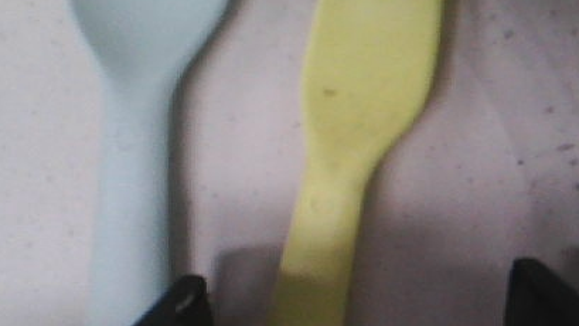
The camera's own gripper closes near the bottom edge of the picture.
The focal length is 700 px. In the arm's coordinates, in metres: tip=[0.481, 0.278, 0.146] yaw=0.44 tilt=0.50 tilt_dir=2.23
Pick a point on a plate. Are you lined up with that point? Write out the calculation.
Plate: pixel (565, 145)
Spot straight below the gripper: (378, 310)
Error right in the image ≈ 0.036 m
Error up in the image ≈ 0.031 m
Image right, in the arm's axes = (cos(yaw), sin(yaw)) = (cos(0.44), sin(0.44)) = (0.905, 0.426)
Image up, in the arm's axes = (-sin(yaw), cos(yaw)) = (-0.426, 0.905)
Move = error right × image right + error up × image up = 0.036 × (0.905, 0.426) + 0.031 × (-0.426, 0.905) = (0.019, 0.043) m
Goal = tip + move = (0.481, 0.278) + (0.019, 0.043) = (0.500, 0.321) m
Length of the move = √(0.019² + 0.043²) = 0.047 m
Lined up (within 0.02 m)? 0.047 ≥ 0.02, so no
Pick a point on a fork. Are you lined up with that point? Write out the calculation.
Fork: pixel (377, 24)
Spot straight below the gripper: (378, 310)
Error right in the image ≈ 0.002 m
Error up in the image ≈ 0.053 m
Image right, in the arm's axes = (cos(yaw), sin(yaw)) = (cos(0.44), sin(0.44)) = (0.905, 0.426)
Image up, in the arm's axes = (-sin(yaw), cos(yaw)) = (-0.426, 0.905)
Move = error right × image right + error up × image up = 0.002 × (0.905, 0.426) + 0.053 × (-0.426, 0.905) = (-0.021, 0.049) m
Goal = tip + move = (0.481, 0.278) + (-0.021, 0.049) = (0.460, 0.327) m
Length of the move = √((-0.021)² + 0.049²) = 0.053 m
Lined up (within 0.02 m)? 0.053 ≥ 0.02, so no
